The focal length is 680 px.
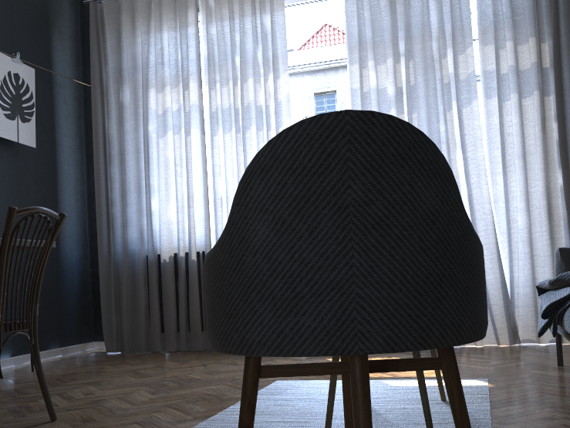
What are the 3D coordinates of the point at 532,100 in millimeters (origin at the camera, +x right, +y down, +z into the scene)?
(1600, -728, 4501)

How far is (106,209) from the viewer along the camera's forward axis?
5317 millimetres

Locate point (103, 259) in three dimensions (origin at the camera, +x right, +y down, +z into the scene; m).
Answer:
(-1.41, 0.36, 5.29)

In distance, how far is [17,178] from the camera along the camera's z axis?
474 cm

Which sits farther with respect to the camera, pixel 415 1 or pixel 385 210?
pixel 415 1

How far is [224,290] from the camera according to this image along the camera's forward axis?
1424mm

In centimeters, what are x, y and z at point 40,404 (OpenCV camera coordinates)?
(-110, 86, 302)

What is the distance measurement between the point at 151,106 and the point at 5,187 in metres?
1.29

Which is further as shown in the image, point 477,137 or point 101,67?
point 101,67

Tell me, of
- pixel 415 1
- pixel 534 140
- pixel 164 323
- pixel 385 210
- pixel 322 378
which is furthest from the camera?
pixel 164 323

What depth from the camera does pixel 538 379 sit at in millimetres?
3024

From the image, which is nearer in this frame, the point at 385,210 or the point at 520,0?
the point at 385,210

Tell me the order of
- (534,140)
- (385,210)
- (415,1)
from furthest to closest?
1. (415,1)
2. (534,140)
3. (385,210)

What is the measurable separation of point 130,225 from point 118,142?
654 mm

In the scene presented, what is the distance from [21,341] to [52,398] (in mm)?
1613

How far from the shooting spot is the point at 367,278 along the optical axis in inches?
50.8

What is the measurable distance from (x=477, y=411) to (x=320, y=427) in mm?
579

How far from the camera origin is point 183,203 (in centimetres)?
518

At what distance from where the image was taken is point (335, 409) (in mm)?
2565

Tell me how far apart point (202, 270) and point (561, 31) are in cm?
293

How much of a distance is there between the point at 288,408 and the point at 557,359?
1554mm

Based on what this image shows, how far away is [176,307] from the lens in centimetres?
512

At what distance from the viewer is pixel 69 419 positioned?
2623 millimetres
